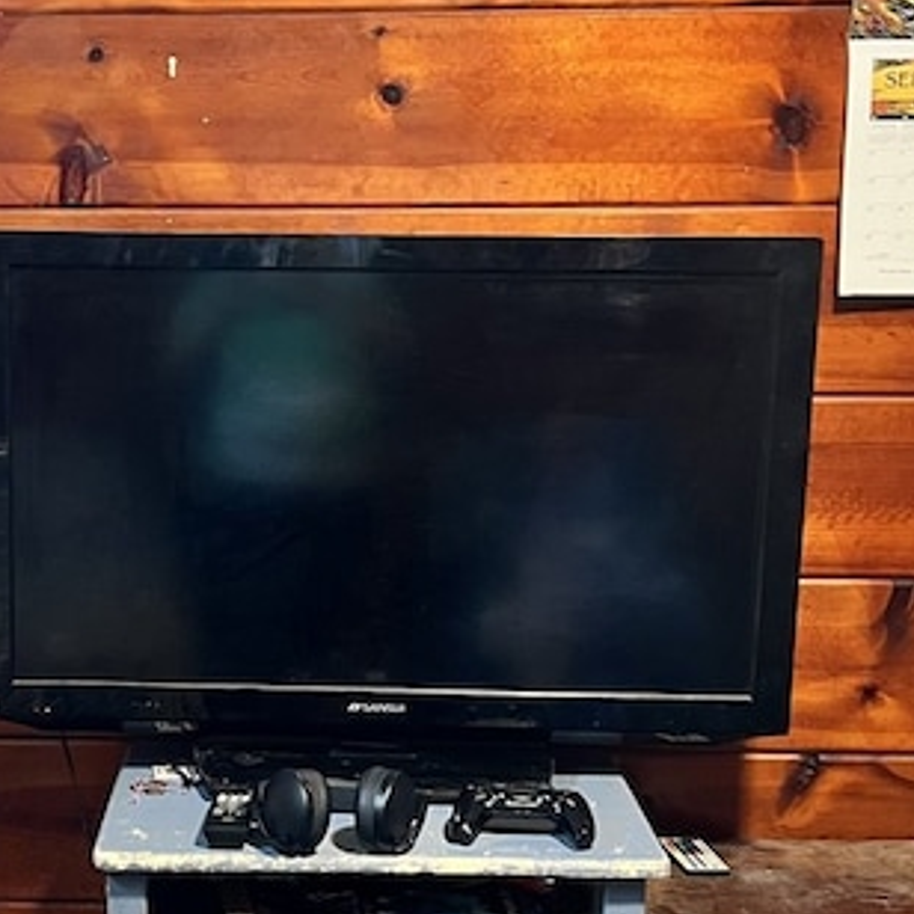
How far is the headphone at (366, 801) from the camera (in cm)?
197.9
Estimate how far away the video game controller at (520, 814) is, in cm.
204.9
